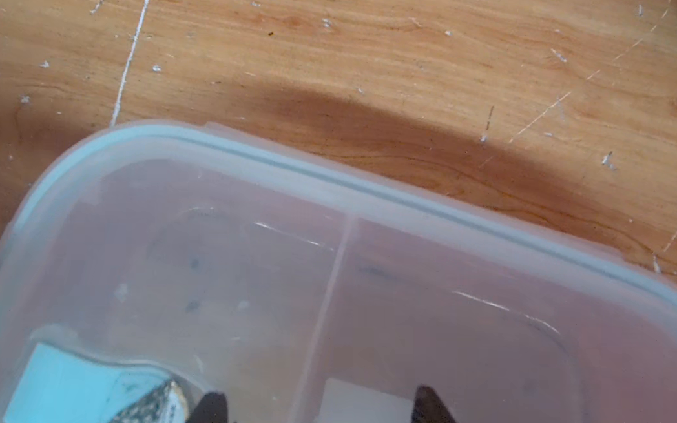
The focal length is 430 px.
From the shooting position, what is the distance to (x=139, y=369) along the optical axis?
168mm

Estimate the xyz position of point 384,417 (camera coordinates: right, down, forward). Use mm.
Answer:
(16, 69, 167)

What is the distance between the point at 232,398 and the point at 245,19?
155mm

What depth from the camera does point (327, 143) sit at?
188 mm

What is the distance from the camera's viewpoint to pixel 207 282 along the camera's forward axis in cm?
17.5

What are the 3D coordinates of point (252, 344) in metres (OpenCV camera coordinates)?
(-0.034, 0.047, 0.171)

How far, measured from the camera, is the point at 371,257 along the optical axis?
0.179m

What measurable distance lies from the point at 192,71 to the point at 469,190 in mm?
134

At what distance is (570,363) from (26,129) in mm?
244

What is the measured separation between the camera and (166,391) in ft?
0.547

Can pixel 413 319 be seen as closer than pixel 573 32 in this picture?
Yes

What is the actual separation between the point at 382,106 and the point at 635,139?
10.9cm

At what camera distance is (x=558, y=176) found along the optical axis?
7.35 inches

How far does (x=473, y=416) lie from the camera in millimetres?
167

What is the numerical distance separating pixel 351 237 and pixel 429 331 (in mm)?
45

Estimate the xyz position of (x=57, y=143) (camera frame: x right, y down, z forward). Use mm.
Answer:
(-126, -28, 186)

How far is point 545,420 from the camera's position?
16.8 centimetres

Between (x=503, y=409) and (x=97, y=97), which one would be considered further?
(x=97, y=97)

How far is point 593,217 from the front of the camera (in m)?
0.183

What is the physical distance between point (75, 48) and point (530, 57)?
0.214m
